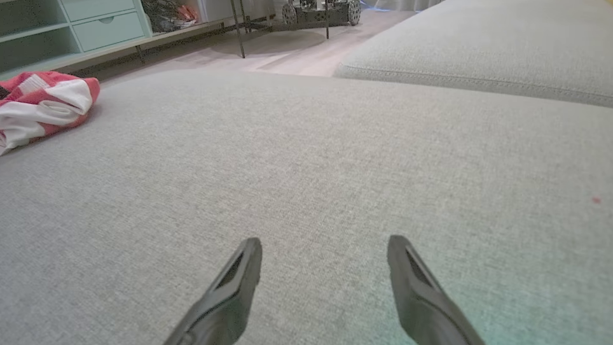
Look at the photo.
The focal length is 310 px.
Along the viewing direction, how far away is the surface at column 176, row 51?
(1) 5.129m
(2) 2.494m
2
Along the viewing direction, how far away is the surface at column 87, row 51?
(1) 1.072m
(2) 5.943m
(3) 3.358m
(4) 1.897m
4
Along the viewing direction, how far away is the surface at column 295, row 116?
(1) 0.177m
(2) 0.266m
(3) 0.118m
2
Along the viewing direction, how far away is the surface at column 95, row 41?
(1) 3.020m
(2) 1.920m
2
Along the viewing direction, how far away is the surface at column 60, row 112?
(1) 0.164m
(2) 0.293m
2
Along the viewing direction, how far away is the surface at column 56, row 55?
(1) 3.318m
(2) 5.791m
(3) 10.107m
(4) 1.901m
4
